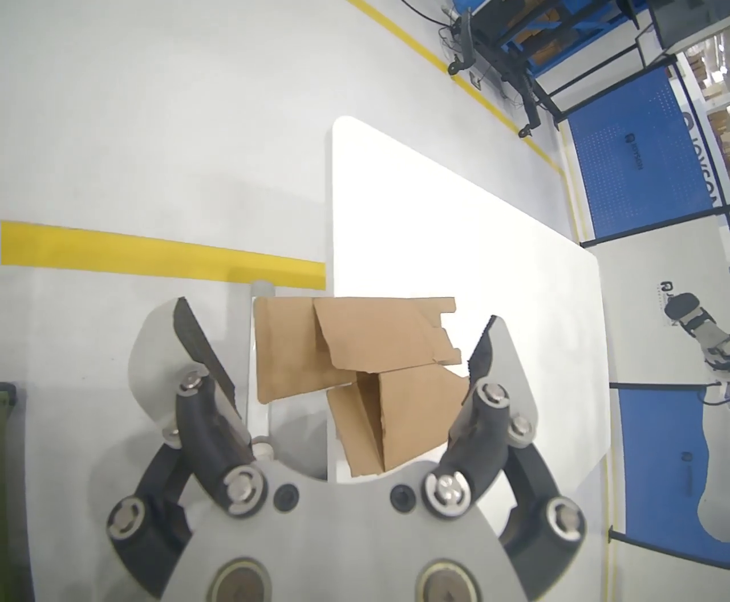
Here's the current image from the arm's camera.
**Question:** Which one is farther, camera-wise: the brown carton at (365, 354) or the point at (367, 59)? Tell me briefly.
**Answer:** Looks like the point at (367, 59).

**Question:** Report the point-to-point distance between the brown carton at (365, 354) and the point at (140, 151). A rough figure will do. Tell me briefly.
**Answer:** 34 in or so.

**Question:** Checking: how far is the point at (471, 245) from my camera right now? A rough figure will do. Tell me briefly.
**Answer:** About 16 in.

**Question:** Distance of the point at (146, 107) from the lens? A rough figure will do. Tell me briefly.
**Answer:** 28 in from the camera.

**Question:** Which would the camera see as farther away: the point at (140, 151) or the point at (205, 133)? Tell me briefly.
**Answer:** The point at (205, 133) is the farther one.

